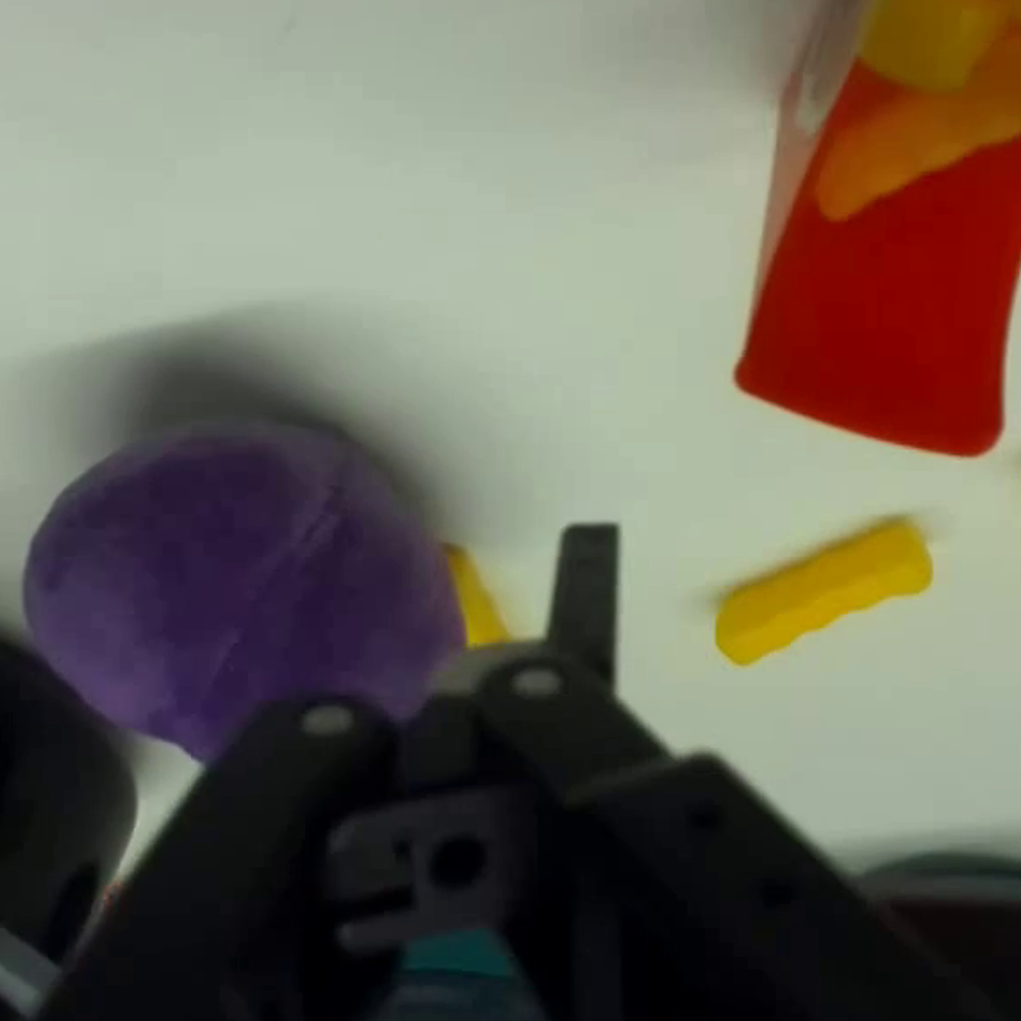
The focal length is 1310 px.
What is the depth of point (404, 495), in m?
0.294
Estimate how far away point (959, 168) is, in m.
0.177
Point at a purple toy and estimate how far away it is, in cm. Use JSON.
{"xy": [234, 568], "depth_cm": 23.8}
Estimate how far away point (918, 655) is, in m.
0.326
